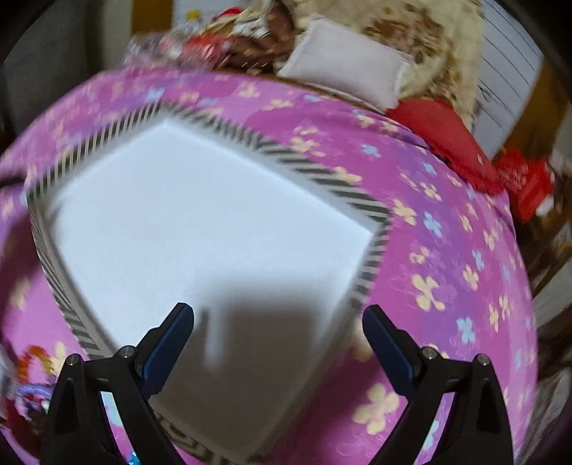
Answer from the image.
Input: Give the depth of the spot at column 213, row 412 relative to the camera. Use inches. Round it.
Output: 4 inches
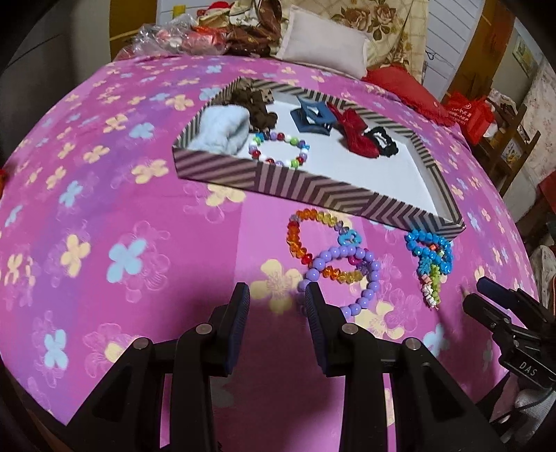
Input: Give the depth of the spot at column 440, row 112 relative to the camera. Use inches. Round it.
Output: 22 inches
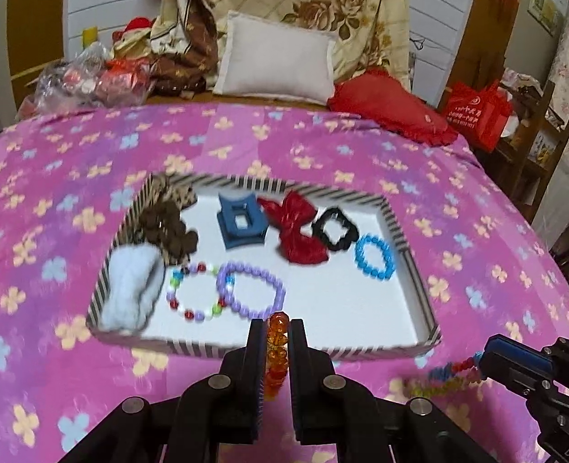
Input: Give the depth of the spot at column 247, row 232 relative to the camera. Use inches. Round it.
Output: 12 inches
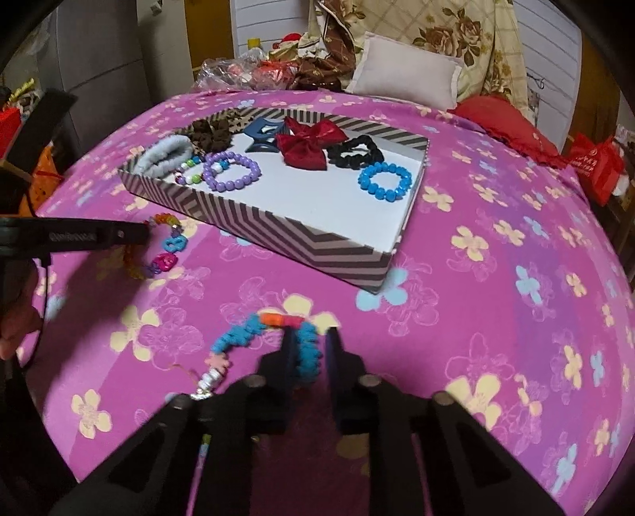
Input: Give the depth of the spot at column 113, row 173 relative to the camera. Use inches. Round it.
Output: 12 inches
